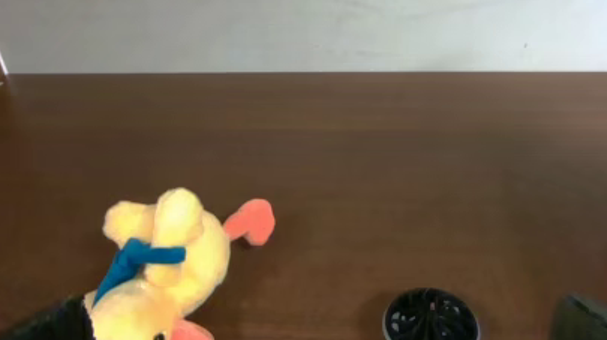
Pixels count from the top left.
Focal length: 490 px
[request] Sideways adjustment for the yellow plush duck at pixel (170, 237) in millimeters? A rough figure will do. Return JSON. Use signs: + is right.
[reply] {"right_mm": -88}
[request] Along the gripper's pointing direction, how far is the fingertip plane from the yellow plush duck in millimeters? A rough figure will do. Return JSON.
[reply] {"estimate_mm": 156}
